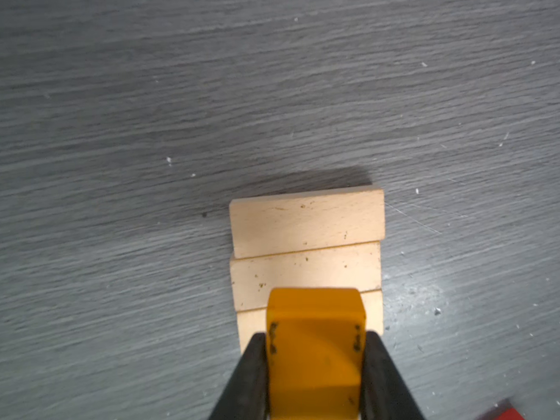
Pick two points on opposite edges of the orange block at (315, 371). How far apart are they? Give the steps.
Physical size ≈ 2.6 cm
Opposite edges: (268, 371), (361, 371)
Apparent size = 361 - 268 = 93 px
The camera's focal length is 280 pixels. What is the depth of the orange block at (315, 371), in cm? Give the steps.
Depth = focal length · physical size / apparent size = 280 · 2.6 / 93 = 7.8 cm
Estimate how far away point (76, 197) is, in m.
0.13
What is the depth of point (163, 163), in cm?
13.7
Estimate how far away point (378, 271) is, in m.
0.14
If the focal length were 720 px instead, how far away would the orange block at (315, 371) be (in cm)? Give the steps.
Depth = focal length · physical size / apparent size = 720 · 2.6 / 93 = 20.1 cm
